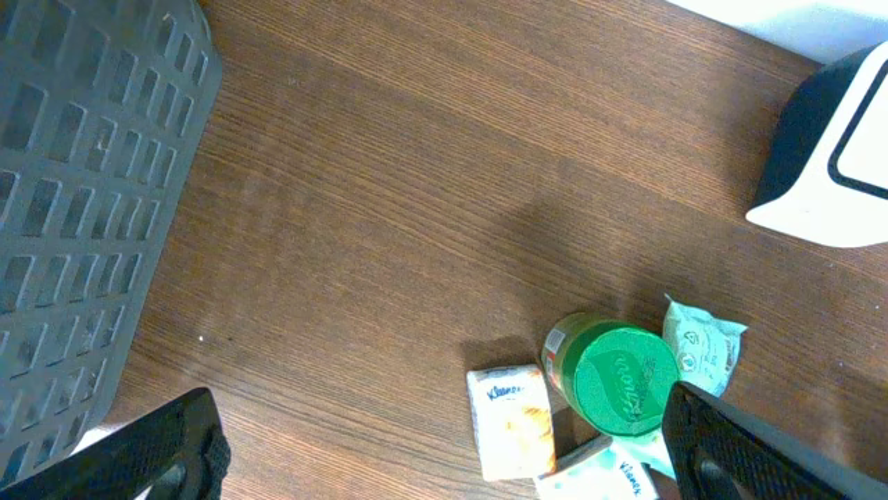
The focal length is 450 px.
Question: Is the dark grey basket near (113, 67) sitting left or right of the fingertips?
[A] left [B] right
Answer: [A]

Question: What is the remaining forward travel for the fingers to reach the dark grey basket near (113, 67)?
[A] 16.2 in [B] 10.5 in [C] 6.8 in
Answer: [C]

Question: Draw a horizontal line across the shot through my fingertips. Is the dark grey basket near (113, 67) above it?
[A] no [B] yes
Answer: [B]

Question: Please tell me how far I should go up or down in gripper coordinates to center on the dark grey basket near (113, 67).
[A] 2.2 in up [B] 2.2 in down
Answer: [A]

